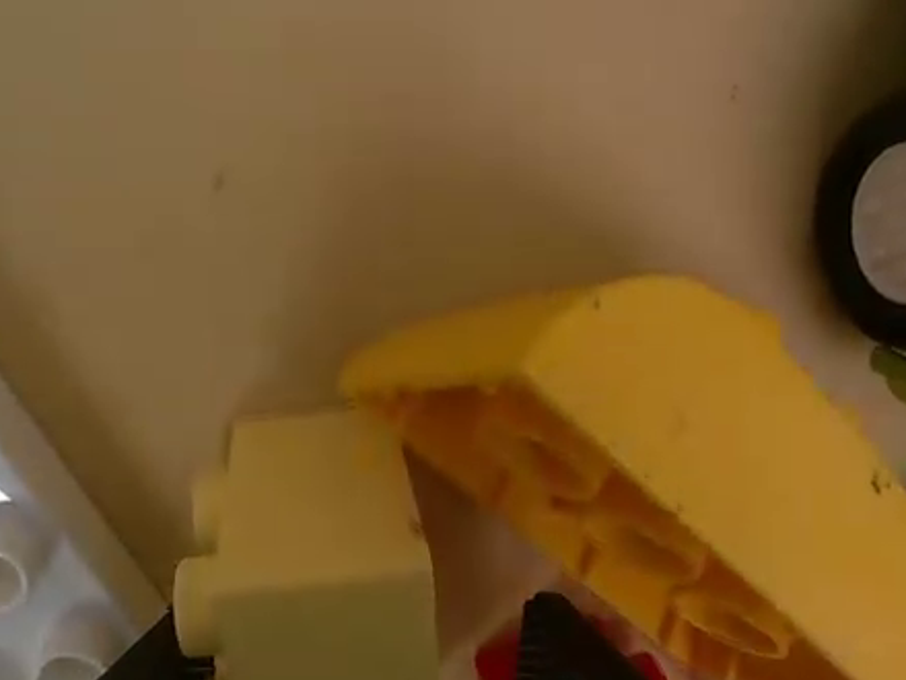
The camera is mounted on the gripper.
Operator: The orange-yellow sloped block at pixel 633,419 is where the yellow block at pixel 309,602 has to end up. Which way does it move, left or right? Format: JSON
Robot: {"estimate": "right"}
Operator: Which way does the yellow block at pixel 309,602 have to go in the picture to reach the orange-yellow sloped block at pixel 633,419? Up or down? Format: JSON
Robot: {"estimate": "up"}
